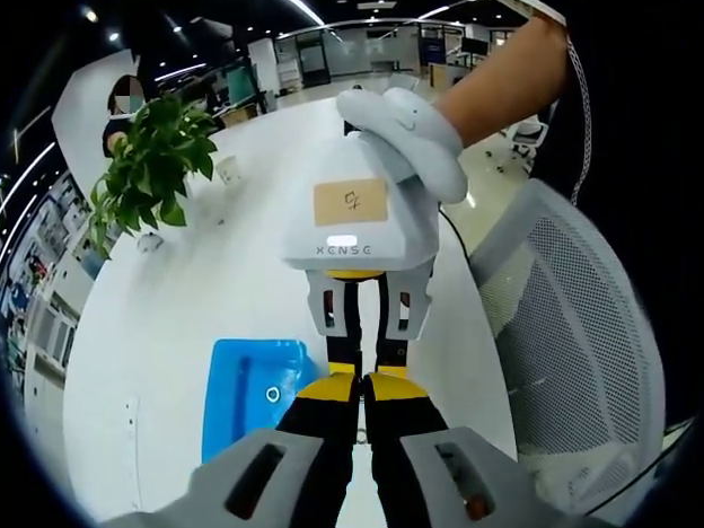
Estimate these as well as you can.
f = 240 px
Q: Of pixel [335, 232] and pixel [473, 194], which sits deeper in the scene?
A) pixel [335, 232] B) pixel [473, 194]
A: B
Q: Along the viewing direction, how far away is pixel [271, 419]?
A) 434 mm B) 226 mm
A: B
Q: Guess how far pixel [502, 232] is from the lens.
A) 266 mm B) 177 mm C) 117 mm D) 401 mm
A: A
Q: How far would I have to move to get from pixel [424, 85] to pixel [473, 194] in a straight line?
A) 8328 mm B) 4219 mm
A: B
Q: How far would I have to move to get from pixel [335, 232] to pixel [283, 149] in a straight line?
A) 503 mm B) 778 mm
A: B
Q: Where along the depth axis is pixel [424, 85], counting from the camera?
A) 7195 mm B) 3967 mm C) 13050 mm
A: B
